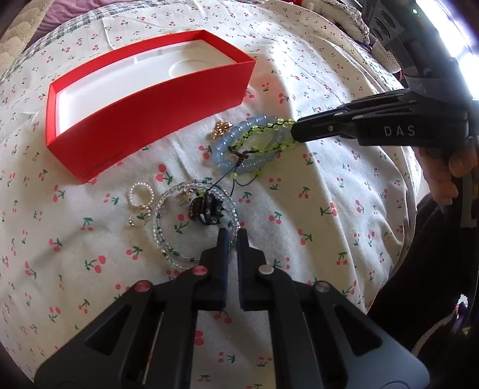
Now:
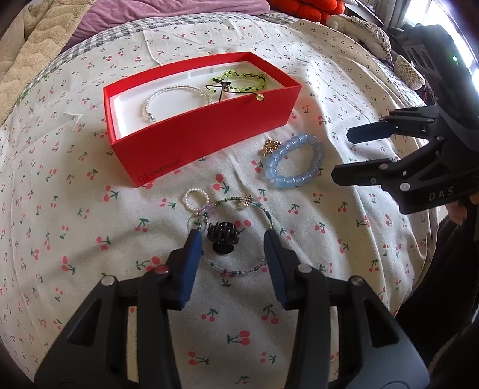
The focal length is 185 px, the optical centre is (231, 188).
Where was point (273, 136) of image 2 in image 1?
[225, 117]
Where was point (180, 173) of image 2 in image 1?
[123, 165]
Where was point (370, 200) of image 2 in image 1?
[338, 184]
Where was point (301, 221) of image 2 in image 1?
[252, 211]
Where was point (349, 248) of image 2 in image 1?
[313, 239]
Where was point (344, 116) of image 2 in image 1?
[311, 94]
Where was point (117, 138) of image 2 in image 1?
[57, 135]
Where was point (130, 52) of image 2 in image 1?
[88, 41]
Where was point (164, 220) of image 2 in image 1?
[107, 218]
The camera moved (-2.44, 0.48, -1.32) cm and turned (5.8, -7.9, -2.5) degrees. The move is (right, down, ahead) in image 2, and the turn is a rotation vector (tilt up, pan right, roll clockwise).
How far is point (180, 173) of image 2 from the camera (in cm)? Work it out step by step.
In image 1: (123, 165)
Lens distortion: too large to triangulate
Estimated depth ≈ 15.6 cm
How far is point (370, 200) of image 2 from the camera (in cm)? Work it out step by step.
In image 1: (338, 184)
Lens distortion: too large to triangulate
Estimated depth ≈ 16.5 cm
